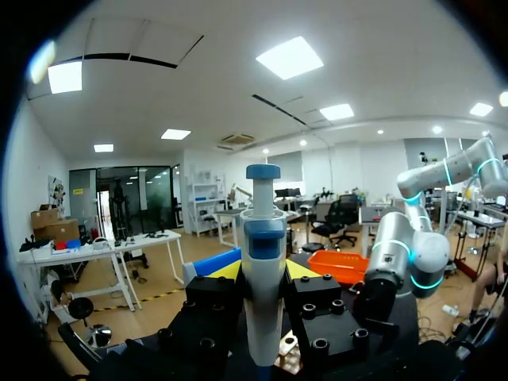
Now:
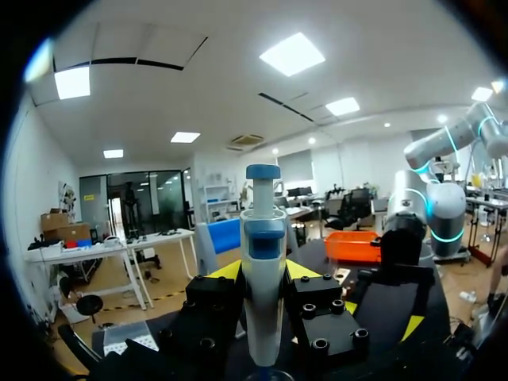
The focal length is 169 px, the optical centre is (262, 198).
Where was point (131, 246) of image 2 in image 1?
[119, 249]
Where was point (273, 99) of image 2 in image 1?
[266, 101]
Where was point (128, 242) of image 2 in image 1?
[116, 244]
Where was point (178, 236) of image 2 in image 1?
[166, 239]
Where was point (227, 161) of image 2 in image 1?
[217, 159]
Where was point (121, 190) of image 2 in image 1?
[110, 183]
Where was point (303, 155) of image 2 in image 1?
[293, 156]
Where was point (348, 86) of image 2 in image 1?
[344, 93]
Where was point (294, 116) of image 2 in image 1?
[287, 118]
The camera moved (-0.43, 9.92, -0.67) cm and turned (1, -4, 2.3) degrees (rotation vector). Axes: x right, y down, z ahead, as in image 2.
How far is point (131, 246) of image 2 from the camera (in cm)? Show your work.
Same point in image 1: (119, 249)
Lens distortion: too large to triangulate
Depth ≈ 121.0 cm
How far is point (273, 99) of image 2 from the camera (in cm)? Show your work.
Same point in image 1: (266, 101)
Lens distortion: too large to triangulate
Depth ≈ 249.4 cm
